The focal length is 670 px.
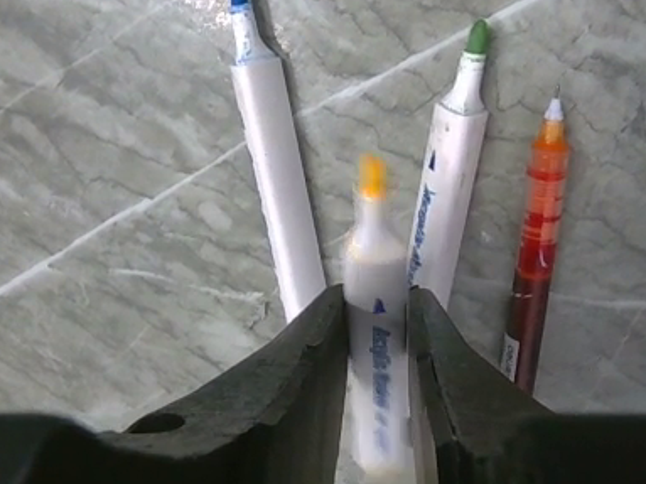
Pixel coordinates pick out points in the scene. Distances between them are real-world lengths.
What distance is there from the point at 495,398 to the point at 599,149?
9.2 cm

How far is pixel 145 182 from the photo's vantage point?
0.188 m

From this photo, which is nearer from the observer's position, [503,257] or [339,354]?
[339,354]

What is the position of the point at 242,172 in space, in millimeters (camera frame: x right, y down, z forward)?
(-21, -18, 180)

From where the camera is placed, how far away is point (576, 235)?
0.162 metres

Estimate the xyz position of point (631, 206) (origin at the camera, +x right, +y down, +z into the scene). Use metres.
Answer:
(0.076, -0.009, 0.156)

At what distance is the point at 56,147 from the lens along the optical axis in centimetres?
19.1

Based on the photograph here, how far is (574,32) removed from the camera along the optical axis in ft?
0.471

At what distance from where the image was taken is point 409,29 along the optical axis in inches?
6.02

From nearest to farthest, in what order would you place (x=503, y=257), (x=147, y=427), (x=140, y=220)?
(x=147, y=427) < (x=503, y=257) < (x=140, y=220)

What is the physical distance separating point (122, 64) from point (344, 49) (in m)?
0.059

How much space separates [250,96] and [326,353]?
7.0 cm

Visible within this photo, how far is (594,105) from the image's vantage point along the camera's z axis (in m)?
0.148

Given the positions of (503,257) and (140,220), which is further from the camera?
(140,220)

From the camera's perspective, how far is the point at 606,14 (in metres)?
0.140

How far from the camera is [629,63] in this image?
5.62 inches

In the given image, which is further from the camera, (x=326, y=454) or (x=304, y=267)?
(x=304, y=267)

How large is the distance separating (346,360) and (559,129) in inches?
2.81

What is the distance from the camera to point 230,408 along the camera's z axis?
0.084m

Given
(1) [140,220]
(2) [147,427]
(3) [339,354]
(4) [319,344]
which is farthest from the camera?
(1) [140,220]

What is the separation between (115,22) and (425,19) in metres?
0.079

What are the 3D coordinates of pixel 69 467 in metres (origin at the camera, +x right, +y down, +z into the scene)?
(-0.014, 0.013, 0.040)

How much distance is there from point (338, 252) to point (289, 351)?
77 millimetres
